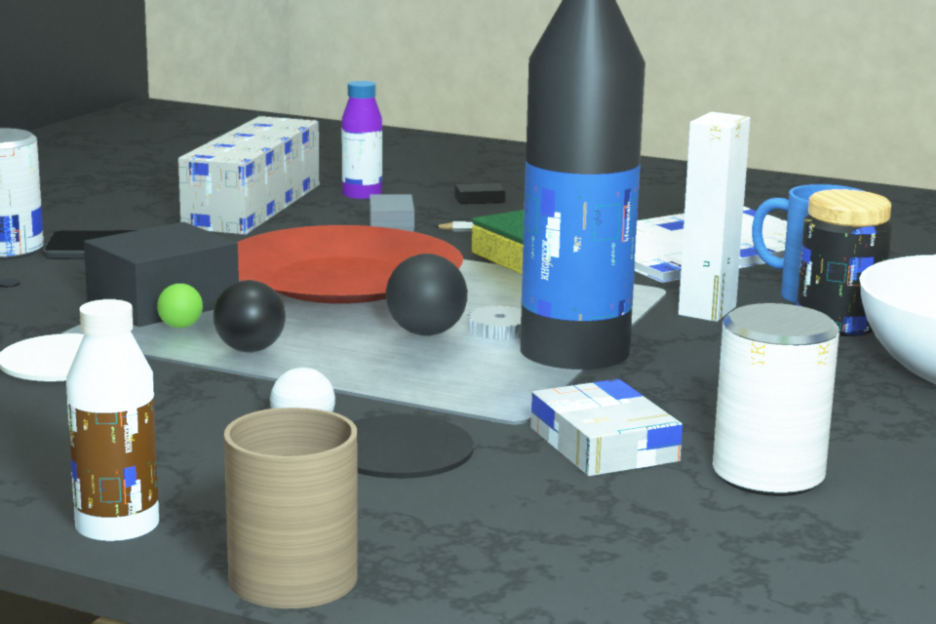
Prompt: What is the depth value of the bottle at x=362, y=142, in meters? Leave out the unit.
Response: 1.76

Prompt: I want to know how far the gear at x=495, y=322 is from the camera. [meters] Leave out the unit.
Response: 1.35

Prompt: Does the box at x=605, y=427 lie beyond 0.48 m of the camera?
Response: yes

